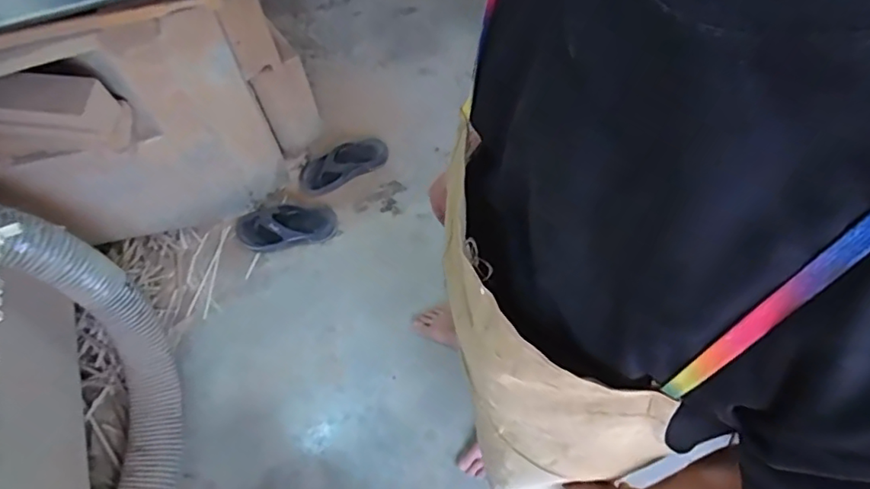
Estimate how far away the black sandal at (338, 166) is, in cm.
167.3
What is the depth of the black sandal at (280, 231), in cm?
158.2
